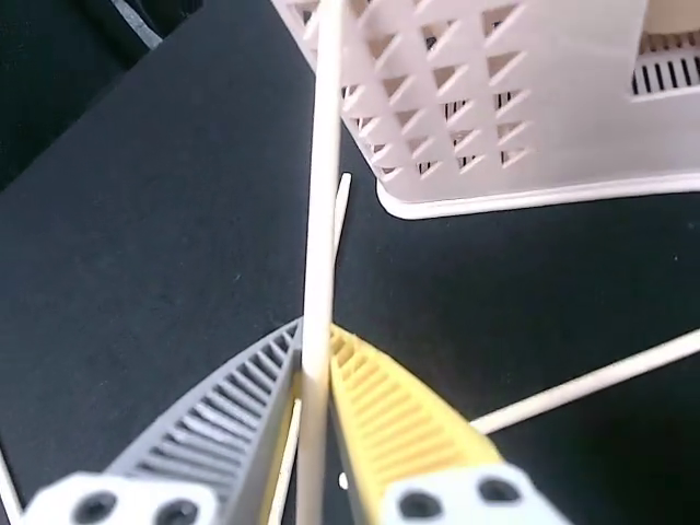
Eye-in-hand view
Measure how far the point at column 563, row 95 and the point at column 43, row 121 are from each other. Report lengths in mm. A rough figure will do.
543 millimetres
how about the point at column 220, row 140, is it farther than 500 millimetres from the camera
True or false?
false
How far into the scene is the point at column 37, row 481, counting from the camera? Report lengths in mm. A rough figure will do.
244 millimetres
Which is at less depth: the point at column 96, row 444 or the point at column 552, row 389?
the point at column 552, row 389
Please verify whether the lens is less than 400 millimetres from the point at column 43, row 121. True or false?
false
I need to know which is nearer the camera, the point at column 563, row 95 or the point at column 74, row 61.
the point at column 563, row 95
